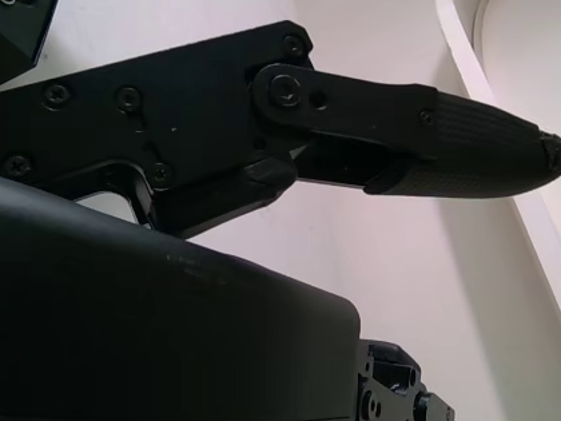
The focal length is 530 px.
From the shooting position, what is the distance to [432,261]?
3.013 feet

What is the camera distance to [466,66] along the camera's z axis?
868 mm

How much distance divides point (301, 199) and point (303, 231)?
0.165 ft

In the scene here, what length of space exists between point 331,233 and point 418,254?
9.37 inches

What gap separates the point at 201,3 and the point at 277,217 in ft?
0.849

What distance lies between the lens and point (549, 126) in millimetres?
891

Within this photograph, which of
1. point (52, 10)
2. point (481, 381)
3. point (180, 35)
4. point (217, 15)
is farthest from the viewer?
point (481, 381)

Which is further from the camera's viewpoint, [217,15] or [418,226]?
[418,226]

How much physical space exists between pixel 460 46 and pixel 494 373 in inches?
21.46

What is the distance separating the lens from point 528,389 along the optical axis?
773 mm

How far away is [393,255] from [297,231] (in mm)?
343

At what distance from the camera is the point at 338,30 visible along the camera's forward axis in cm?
122.2

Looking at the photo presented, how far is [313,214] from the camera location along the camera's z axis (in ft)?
2.411

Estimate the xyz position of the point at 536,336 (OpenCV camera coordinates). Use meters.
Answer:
(0.392, 0.193, 0.791)

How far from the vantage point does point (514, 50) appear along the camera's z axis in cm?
98.1

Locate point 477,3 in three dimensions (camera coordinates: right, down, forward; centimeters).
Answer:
(41.3, -43.4, 104.3)

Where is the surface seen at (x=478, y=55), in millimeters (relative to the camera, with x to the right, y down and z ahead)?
(397, -310, 1006)

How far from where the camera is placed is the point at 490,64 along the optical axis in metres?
0.998

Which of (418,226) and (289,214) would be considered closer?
(289,214)

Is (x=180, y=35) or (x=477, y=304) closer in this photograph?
(x=180, y=35)

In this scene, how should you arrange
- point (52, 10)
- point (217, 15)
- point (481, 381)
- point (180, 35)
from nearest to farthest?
point (52, 10)
point (180, 35)
point (217, 15)
point (481, 381)

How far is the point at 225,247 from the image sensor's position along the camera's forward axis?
47.6 cm

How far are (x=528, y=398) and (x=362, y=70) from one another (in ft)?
2.385
